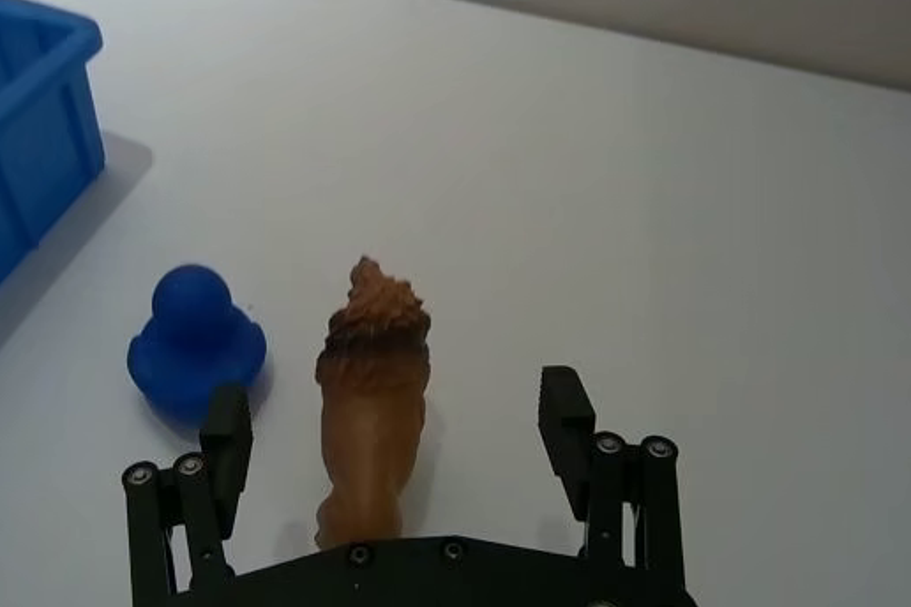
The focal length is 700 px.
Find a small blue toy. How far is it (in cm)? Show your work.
Position in the image: (198, 344)
Opposite edges: (137, 385), (235, 308)
Size in the image = √((235 − 137)² + (385 − 308)²) = 125 px
Real size ≈ 4.1 cm
Depth = focal length × real size / size in the image = 700 × 4.1 / 125 = 23.0 cm
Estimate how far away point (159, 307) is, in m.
0.229
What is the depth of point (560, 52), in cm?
43.0
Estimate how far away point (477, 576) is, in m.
0.106
